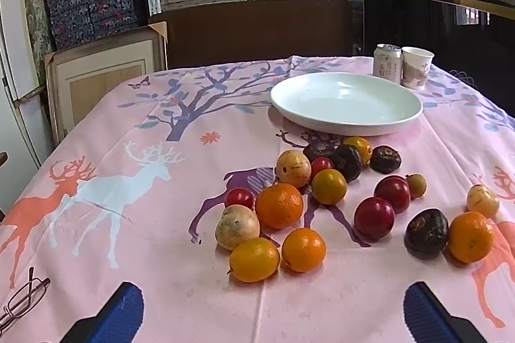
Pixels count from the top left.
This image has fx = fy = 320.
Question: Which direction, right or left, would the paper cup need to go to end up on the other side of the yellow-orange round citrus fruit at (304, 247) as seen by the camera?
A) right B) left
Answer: B) left

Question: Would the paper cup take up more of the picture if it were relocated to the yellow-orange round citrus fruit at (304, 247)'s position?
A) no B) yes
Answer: B) yes

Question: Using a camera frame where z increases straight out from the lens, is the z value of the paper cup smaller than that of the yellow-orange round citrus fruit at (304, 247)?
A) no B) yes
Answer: A) no

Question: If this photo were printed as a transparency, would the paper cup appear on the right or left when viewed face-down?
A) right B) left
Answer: B) left

